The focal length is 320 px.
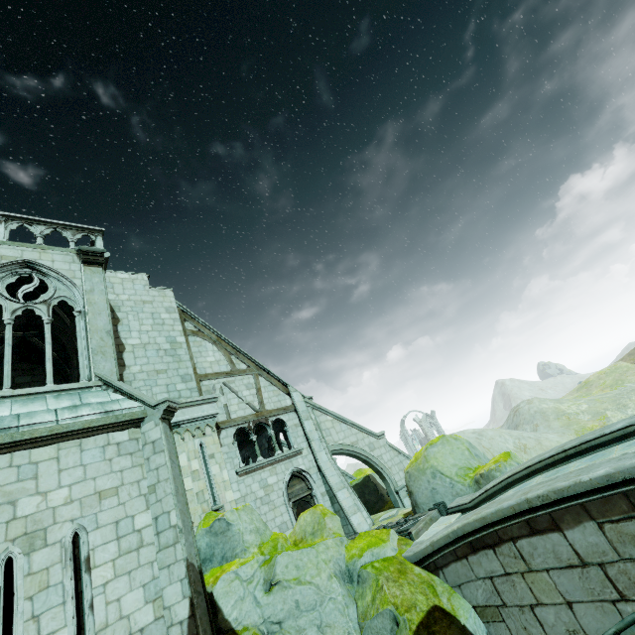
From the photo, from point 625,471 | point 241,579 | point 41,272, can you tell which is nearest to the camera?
point 625,471

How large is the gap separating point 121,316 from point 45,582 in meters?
9.79

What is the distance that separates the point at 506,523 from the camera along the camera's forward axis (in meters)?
5.93

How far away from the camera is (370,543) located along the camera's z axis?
7.85 metres

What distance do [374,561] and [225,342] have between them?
461 inches

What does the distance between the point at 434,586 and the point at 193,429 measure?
9.02 meters

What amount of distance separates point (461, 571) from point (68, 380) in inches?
623

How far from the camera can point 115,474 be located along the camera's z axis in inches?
288

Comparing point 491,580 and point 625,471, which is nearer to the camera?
point 625,471

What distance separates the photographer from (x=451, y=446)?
1229 cm

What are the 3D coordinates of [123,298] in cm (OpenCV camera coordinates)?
(-862, -86, 1410)

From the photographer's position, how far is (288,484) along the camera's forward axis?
14.1 m

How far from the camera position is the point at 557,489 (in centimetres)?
531

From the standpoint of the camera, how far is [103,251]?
35.7ft

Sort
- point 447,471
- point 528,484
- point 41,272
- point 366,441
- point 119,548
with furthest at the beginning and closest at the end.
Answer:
1. point 366,441
2. point 447,471
3. point 41,272
4. point 528,484
5. point 119,548

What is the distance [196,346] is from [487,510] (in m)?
13.2

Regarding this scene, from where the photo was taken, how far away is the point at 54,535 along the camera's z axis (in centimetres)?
620

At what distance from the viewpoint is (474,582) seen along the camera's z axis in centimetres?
642

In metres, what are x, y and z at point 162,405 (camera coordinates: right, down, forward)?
(-4.05, 2.29, 8.28)

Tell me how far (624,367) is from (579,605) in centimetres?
6500

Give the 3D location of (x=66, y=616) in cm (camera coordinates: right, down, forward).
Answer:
(-450, 537, 570)

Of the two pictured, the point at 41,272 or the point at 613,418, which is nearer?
the point at 41,272

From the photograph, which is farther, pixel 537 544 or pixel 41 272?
pixel 41 272
